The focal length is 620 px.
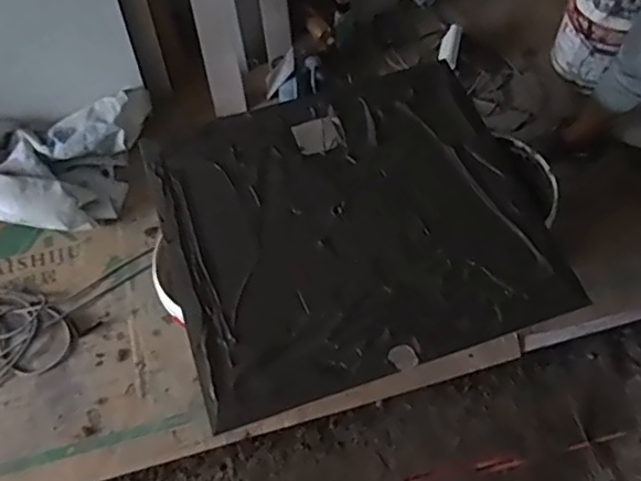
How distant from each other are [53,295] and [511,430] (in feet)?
4.402

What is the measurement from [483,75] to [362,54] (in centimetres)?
46.1

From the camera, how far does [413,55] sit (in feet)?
7.535

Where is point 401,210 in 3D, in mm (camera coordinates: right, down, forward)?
(188, -71, 1440)

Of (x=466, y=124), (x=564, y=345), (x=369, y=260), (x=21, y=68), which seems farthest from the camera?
(x=21, y=68)

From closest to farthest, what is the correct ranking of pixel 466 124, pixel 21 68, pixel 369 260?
1. pixel 369 260
2. pixel 466 124
3. pixel 21 68

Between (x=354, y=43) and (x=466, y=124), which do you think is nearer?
(x=466, y=124)

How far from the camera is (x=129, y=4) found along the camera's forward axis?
1991 millimetres

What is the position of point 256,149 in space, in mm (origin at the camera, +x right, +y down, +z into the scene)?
(-159, -227, 1553)

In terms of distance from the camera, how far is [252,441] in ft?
5.359

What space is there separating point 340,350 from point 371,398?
17.74 inches

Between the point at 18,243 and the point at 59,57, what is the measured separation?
0.741 m

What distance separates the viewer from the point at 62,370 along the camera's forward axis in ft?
5.530

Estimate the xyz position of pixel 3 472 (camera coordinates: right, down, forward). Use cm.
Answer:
(-79.8, 58.6, 158.0)

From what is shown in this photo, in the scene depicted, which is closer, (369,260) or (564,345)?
(369,260)

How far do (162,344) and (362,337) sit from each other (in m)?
0.676

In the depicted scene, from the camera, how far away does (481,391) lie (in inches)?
66.25

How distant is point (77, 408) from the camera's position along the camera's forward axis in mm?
1643

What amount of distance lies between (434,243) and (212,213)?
1.706 ft

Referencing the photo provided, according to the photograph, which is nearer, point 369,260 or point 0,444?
point 369,260

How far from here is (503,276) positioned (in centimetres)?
137.0

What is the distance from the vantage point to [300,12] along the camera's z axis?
2315 millimetres

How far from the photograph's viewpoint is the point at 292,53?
2.162m
